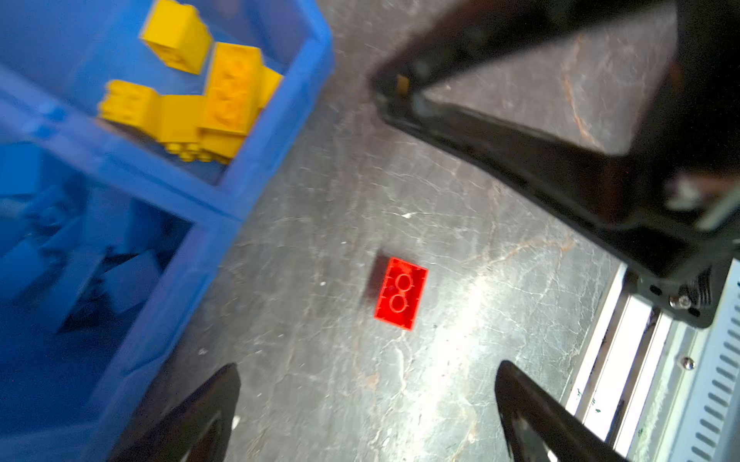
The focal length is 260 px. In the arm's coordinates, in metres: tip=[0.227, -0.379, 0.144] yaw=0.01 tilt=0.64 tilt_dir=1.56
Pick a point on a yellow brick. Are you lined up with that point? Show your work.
Yellow brick: at (235, 74)
Spot straight below the gripper: (365, 317)
Error right in the image ≈ -0.096 m
Error up in the image ≈ 0.172 m
Image right, in the arm's axes = (cos(yaw), sin(yaw)) = (cos(0.01), sin(0.01)) = (1.000, 0.010)
Image up, in the arm's axes = (-sin(yaw), cos(yaw)) = (-0.010, 1.000)
Move = error right × image right + error up × image up = -0.096 × (1.000, 0.010) + 0.172 × (-0.010, 1.000) = (-0.098, 0.171) m
New position = tip + move = (0.227, -0.379) + (-0.098, 0.171) = (0.129, -0.208) m
Length of the move = √((-0.098)² + 0.171²) = 0.197 m
Lined up (within 0.02 m)? 0.197 ≥ 0.02, so no
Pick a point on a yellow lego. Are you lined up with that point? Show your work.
Yellow lego: at (175, 34)
Spot straight below the gripper: (365, 317)
Error right in the image ≈ -0.160 m
Error up in the image ≈ 0.223 m
Image right, in the arm's axes = (cos(yaw), sin(yaw)) = (cos(0.01), sin(0.01)) = (1.000, 0.010)
Image up, in the arm's axes = (-sin(yaw), cos(yaw)) = (-0.010, 1.000)
Move = error right × image right + error up × image up = -0.160 × (1.000, 0.010) + 0.223 × (-0.010, 1.000) = (-0.162, 0.221) m
New position = tip + move = (0.227, -0.379) + (-0.162, 0.221) = (0.065, -0.158) m
Length of the move = √((-0.162)² + 0.221²) = 0.274 m
Lined up (within 0.02 m)? 0.274 ≥ 0.02, so no
